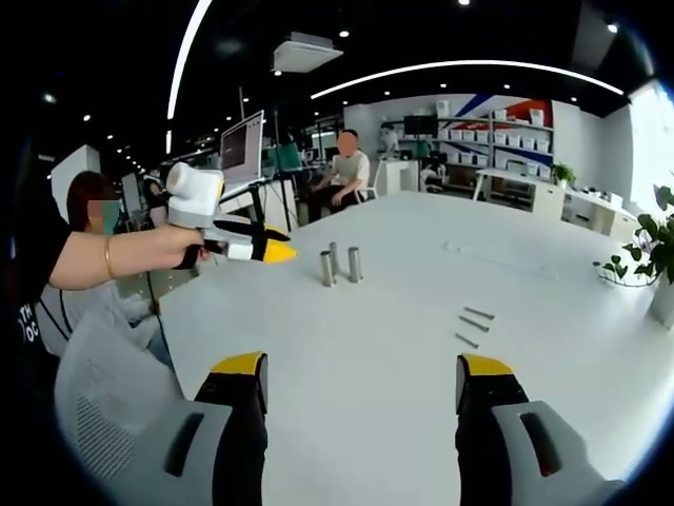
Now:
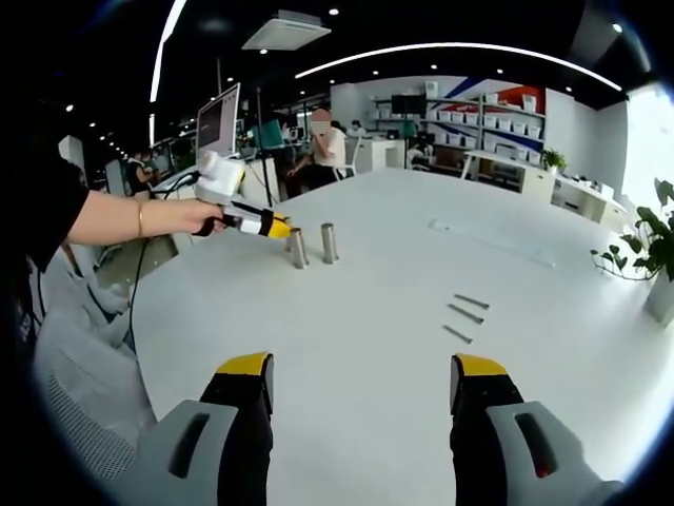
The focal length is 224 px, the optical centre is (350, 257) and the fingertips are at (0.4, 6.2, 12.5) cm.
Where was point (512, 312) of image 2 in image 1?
[519, 324]
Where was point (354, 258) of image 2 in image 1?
[375, 278]
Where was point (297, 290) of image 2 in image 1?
[323, 306]
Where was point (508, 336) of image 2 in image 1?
[511, 343]
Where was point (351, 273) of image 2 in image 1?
[372, 292]
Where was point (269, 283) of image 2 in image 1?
[297, 299]
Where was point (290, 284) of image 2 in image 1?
[317, 301]
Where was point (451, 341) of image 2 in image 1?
[459, 348]
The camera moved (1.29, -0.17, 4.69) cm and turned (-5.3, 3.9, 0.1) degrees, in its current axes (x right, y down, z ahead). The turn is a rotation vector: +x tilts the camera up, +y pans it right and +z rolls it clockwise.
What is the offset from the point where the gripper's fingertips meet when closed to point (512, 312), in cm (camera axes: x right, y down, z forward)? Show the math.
Same point in image 1: (519, 324)
Lens distortion: too large to triangulate
Depth by eye ≈ 24.0 cm
Right of the camera ≈ 22.0 cm
Down from the camera ≈ 7.5 cm
From the fingertips = (right, down, depth) − fingertips = (22.0, 7.5, 24.0) − (0.4, 6.2, 12.5) = (21.6, 1.3, 11.5) cm
Between the fingers? no
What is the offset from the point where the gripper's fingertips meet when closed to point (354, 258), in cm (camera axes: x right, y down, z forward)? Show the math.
Same point in image 1: (375, 278)
Lens distortion: small
Without the rotation = (375, 278) rotated by (5.3, -3.9, -0.1) degrees = (360, 257)
Disparity in x = 360 − 354 = 6 px, too small to triangulate
Depth by eye ≈ 37.3 cm
Right of the camera = (x − centre x) × depth ÷ focal length = (354 − 350) × 37.3 ÷ 224 = 0.7 cm
Down from the camera = (y − centre y) × depth ÷ focal length = (258 − 257) × 37.3 ÷ 224 = 0.2 cm
From the fingertips = (right, down, depth) − fingertips = (0.7, 0.2, 37.3) − (0.4, 6.2, 12.5) = (0.3, -6.0, 24.8) cm
Between the fingers? no
